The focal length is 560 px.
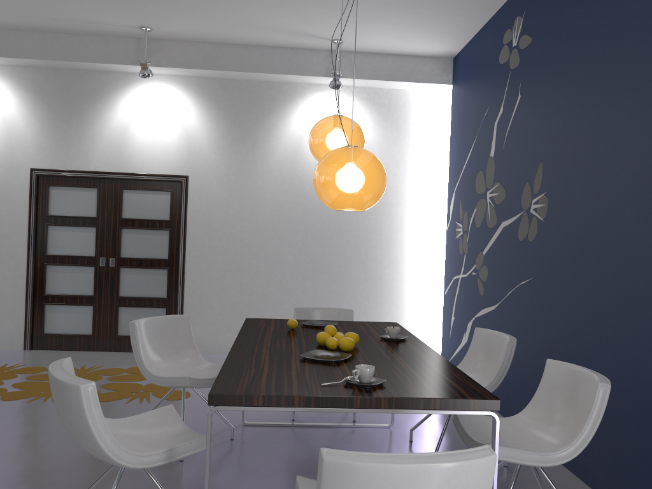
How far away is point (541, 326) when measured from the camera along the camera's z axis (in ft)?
13.0

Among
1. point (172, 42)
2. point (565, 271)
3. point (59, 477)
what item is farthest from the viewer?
point (172, 42)

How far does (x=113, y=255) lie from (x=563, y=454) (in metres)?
5.36

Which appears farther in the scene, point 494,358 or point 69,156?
point 69,156

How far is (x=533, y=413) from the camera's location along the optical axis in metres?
2.90

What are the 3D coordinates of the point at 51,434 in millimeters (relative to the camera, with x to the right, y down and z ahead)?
(-1840, 1276, 3790)

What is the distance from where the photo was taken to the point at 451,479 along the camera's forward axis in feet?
4.95

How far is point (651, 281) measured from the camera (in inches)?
111

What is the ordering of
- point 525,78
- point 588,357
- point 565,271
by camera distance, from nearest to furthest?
point 588,357, point 565,271, point 525,78

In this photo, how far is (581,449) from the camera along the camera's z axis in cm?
246

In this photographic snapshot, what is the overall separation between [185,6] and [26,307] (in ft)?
12.3

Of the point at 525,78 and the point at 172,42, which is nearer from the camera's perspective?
the point at 525,78

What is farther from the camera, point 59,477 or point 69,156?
point 69,156

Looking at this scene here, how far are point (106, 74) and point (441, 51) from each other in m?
3.78

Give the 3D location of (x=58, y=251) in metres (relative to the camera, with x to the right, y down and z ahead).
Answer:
(-3.05, 0.08, 6.44)

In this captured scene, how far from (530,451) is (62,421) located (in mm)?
1961

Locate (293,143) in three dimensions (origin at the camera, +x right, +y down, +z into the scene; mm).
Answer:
(-383, -1177, 6588)

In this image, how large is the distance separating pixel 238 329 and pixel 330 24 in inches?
137

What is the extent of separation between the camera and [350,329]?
3.80 meters

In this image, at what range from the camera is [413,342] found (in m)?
3.40

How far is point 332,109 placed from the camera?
6.62 m

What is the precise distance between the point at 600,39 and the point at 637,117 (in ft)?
2.22

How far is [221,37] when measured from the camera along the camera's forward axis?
6047 mm
